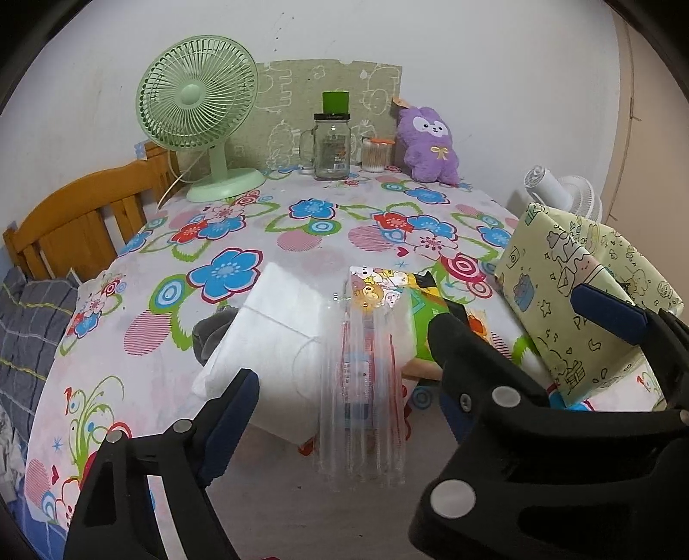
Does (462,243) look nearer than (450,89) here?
Yes

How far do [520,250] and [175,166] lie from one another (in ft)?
2.325

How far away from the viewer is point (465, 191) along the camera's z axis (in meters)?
0.508

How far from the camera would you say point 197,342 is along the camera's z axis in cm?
13.8

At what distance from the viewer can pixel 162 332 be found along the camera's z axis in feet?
0.632

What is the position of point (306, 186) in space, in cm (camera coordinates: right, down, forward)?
(-7.8, -21.7, 46.6)

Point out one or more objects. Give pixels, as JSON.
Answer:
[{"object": "tissue pack", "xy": [388, 302]}, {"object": "clear plastic bag", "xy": [364, 384]}]

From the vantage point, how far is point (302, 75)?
1.432 ft

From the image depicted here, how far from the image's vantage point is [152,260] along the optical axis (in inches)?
10.93

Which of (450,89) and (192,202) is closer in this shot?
(192,202)

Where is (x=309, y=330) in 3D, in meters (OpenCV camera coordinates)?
(-0.021, 0.016, 0.146)

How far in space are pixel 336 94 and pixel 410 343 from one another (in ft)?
1.587

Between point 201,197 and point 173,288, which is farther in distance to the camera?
point 201,197

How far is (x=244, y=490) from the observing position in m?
0.112

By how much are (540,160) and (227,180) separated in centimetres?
97.4

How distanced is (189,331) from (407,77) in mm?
697

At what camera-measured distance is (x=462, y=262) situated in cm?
28.3

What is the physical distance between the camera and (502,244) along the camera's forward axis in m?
0.328
